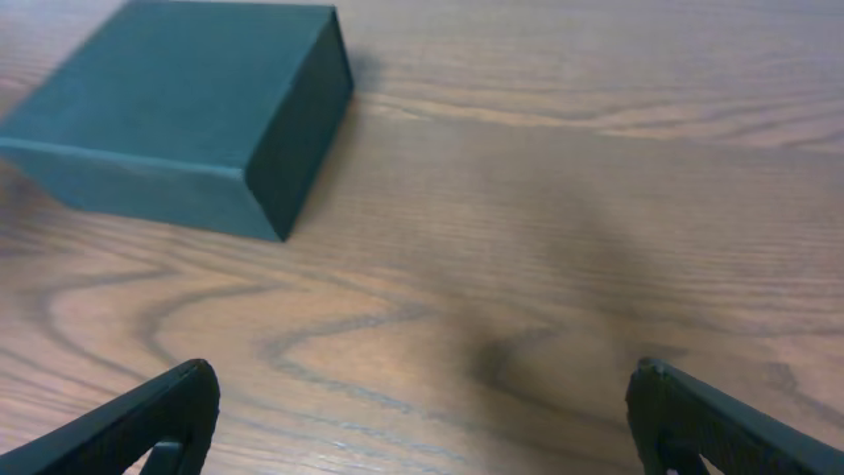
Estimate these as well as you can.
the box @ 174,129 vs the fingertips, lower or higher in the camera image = higher
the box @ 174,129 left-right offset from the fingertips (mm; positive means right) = -164
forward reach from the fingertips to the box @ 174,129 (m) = 0.215
